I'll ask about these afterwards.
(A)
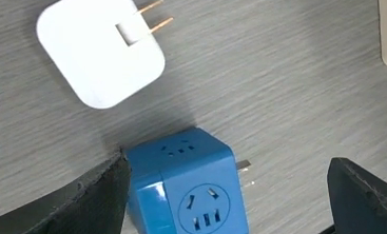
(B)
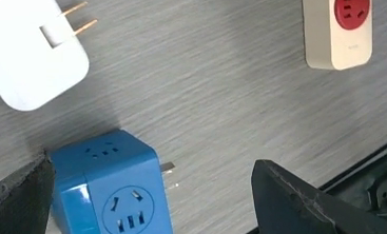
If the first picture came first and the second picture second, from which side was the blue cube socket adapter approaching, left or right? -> Right
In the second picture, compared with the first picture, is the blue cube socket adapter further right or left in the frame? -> Left
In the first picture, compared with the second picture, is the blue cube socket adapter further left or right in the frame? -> Right
